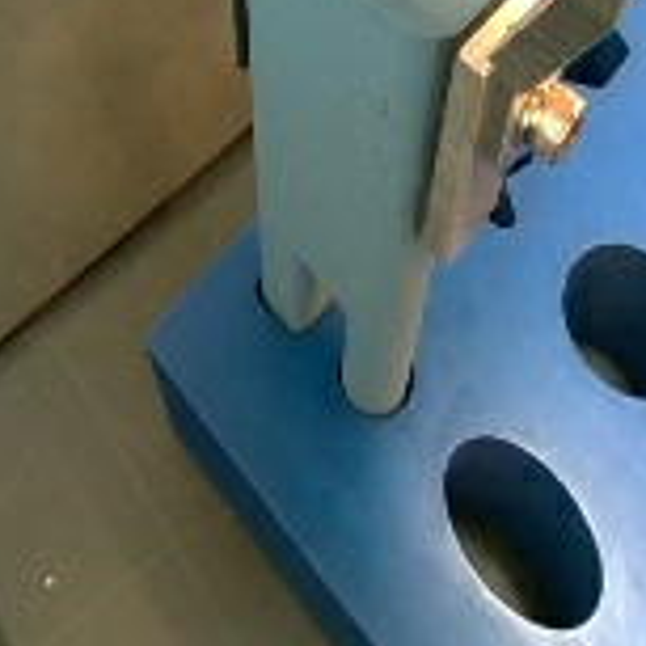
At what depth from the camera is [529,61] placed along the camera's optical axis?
0.106 metres

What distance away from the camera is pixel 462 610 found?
0.180 m

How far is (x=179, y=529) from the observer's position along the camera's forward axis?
23.8 centimetres

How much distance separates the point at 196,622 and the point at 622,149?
0.648 ft

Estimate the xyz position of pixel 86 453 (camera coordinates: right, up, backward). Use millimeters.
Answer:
(-89, -37, -249)

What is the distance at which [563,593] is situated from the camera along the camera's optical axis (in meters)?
0.213

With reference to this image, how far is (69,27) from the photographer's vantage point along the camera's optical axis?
0.838ft

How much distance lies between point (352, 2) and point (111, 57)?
0.588ft

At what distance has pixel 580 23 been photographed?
0.340 ft

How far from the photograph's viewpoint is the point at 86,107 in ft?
0.862

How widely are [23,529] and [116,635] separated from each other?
4.6 centimetres

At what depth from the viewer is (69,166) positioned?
0.861ft

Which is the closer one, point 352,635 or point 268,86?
point 268,86

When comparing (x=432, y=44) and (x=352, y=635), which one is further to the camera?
(x=352, y=635)

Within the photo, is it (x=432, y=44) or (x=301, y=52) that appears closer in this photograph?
(x=432, y=44)

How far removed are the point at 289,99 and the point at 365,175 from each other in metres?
0.024

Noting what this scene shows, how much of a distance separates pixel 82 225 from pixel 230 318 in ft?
0.304

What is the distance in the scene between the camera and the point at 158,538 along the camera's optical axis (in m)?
0.237

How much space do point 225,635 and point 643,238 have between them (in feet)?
0.570

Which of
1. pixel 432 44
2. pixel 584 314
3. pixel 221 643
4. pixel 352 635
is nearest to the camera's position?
pixel 432 44

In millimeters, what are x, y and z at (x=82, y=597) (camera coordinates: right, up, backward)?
(-82, -70, -229)

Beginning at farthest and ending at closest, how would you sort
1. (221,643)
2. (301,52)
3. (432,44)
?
(221,643)
(301,52)
(432,44)

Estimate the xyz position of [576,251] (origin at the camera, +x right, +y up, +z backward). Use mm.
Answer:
(86, 18, -225)
